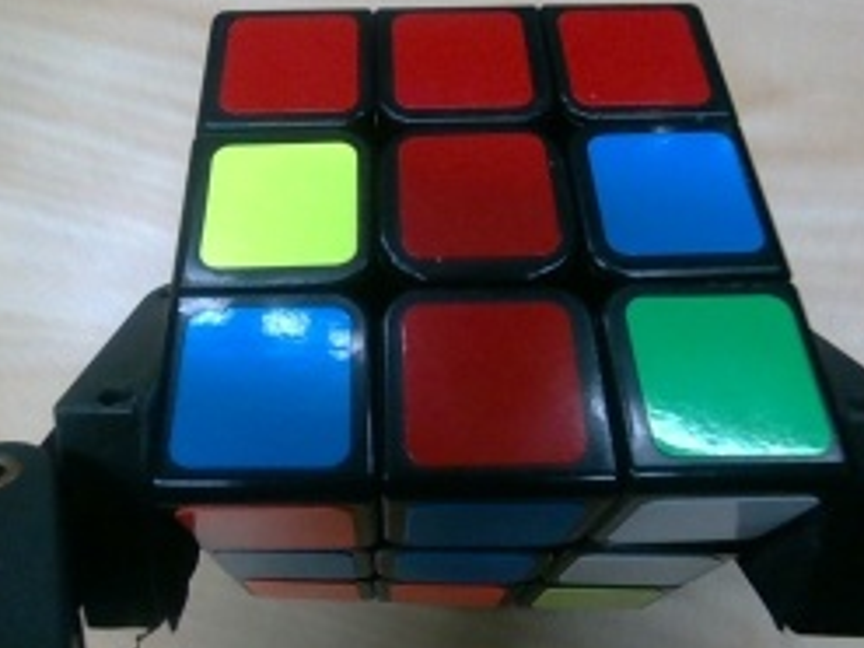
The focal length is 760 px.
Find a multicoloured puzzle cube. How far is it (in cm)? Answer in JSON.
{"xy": [501, 411], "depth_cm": 6.0}
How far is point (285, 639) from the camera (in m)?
0.129
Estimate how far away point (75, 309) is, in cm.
16.3
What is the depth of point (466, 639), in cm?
12.8
